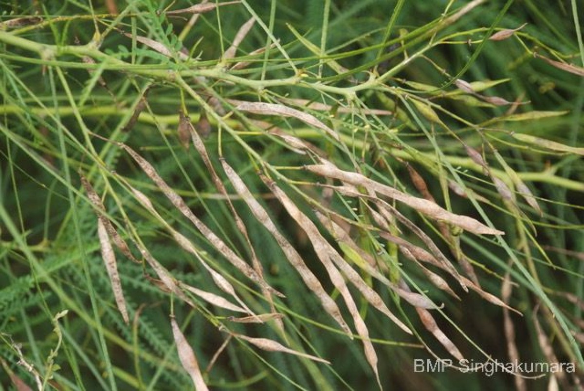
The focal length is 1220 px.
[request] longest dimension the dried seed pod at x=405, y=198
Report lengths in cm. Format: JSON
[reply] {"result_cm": 10.0}
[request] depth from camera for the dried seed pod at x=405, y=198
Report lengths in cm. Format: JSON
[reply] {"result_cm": 58.6}
